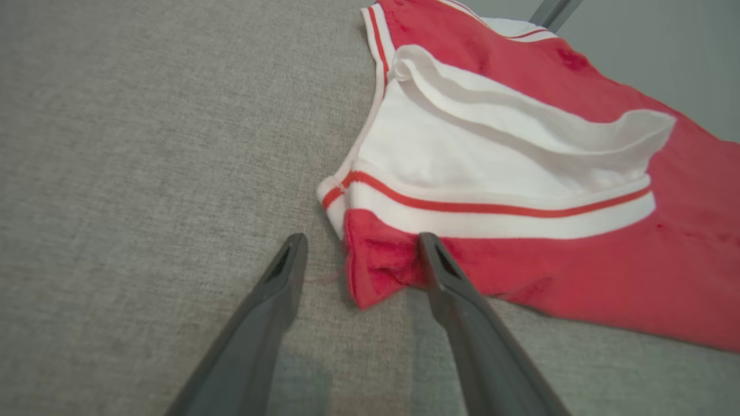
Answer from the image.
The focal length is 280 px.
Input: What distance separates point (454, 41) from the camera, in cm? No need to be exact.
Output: Estimated at 18 cm.
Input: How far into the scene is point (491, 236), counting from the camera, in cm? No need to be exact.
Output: About 11 cm.
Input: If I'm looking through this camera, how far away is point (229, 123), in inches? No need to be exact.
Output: The depth is 5 in.
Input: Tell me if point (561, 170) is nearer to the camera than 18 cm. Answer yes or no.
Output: Yes.
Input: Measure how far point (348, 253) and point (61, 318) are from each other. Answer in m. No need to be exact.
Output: Approximately 0.08 m.
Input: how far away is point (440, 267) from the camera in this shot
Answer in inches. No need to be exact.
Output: Close to 3 in.
